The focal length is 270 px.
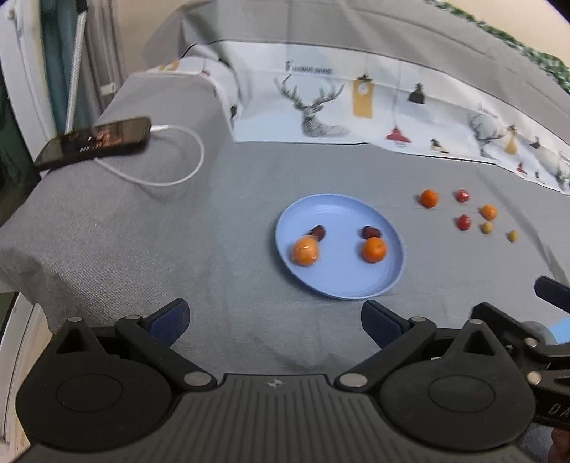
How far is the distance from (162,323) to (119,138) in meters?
0.26

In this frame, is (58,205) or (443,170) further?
(443,170)

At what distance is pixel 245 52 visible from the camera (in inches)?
21.25

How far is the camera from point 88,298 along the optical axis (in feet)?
0.58

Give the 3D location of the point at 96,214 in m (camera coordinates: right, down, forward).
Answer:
(-0.174, -0.022, 0.211)

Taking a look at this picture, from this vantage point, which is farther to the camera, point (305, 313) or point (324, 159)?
point (324, 159)

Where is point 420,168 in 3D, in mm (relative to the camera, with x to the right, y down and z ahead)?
(348, -168, 564)

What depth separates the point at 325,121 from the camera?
63.1cm

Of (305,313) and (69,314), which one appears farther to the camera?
(305,313)

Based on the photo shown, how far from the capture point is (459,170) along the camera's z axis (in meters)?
0.58

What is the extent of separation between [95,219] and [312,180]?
0.39m

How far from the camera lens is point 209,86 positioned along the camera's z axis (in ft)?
1.49

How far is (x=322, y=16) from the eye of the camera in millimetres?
497

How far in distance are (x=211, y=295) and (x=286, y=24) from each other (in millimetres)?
657

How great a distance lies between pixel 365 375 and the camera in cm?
6.2

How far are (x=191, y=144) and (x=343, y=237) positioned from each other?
263mm

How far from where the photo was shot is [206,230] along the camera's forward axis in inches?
13.97

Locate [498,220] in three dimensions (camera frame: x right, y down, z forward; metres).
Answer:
(0.531, -0.041, 0.471)

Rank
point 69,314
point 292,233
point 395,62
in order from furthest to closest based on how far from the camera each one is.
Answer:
point 395,62 > point 292,233 > point 69,314

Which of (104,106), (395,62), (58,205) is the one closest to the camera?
(58,205)

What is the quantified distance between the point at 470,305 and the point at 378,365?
0.39m

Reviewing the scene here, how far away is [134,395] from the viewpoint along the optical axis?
0.158ft

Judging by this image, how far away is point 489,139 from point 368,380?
3.195 ft
